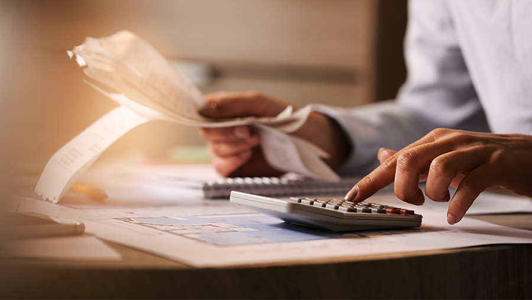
<question>From where this photo was taken, how far away is point column 442, row 36? (in cm) Return JSON.</question>
<answer>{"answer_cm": 103.0}</answer>
<question>How far from point column 253, row 109 is the spiral notebook at column 224, row 186? (in cm) Return JSON.</question>
<answer>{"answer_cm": 17.4}</answer>
<question>Which one is deeper in the image, point column 24, row 36 or the spiral notebook at column 224, row 186? Return JSON.</question>
<answer>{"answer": "spiral notebook at column 224, row 186"}</answer>
<question>Say whether point column 496, row 96 is located less than 200 centimetres from the camera that shot this. Return JSON.</question>
<answer>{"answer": true}</answer>
<question>Report the point-to-point distance between point column 442, row 36 and point column 496, row 96. (in cm) Return JSON.</question>
<answer>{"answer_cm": 22.3}</answer>
<question>What's the camera depth reading for point column 253, row 109? (in cm) Return JSON.</question>
<answer>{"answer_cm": 88.0}</answer>
